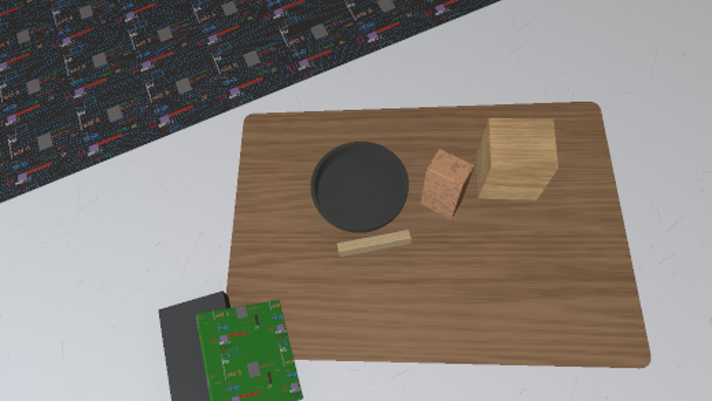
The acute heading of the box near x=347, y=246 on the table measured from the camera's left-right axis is 11°.
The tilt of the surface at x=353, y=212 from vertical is 90°.
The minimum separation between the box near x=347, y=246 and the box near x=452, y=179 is 0.03 m.
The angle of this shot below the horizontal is 66°.
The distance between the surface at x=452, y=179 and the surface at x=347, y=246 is 0.11 m.
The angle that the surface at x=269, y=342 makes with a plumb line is 65°.
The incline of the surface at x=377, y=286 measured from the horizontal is 0°.
